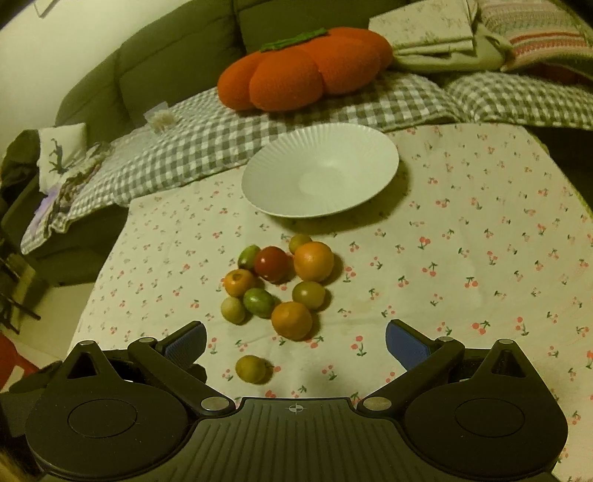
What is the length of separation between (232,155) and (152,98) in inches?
30.12

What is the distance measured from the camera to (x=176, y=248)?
1.320 feet

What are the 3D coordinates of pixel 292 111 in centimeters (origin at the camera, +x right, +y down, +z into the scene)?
(-1.0, -26.4, 45.5)

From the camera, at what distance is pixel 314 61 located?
1.231 feet

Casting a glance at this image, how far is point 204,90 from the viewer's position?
0.836 meters

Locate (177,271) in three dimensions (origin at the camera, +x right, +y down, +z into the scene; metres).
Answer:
(-0.172, 0.020, 0.369)

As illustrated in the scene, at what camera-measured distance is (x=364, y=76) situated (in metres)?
0.384

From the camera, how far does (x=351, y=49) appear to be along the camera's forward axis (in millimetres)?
363

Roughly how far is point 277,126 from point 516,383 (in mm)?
489

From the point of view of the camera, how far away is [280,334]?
9.75 inches

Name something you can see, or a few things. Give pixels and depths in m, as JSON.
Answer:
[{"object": "white plate", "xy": [281, 156], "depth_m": 0.409}]

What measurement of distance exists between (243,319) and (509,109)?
1.771 feet

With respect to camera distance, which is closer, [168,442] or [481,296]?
[168,442]

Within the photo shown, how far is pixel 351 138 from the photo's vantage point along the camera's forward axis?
38.6 cm

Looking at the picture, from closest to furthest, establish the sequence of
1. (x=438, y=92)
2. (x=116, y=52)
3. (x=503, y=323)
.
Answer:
(x=503, y=323) < (x=438, y=92) < (x=116, y=52)

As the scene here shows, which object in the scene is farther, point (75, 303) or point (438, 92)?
point (75, 303)

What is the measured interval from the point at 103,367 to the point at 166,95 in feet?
3.713

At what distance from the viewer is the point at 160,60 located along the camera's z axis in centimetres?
77.8
